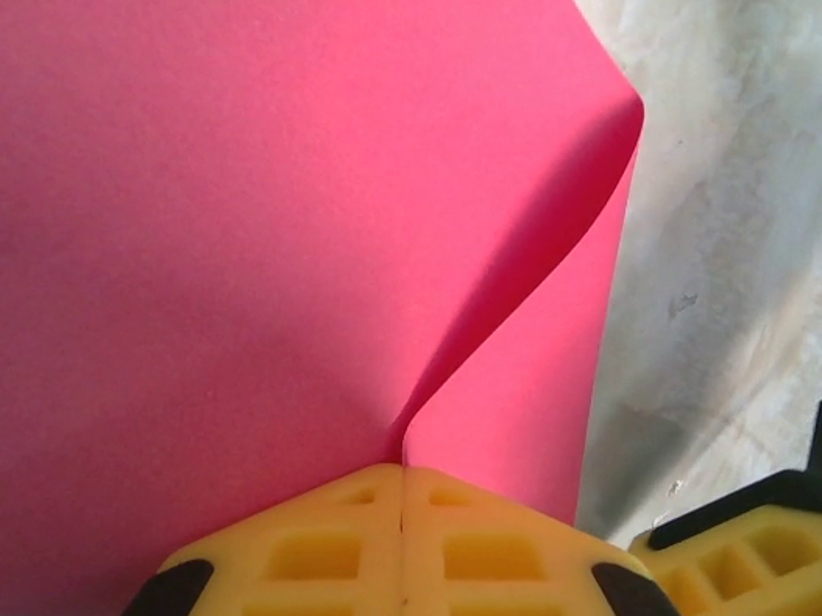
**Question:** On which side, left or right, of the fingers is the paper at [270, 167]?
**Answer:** left

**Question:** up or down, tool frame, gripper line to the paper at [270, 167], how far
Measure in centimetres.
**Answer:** up 5.4

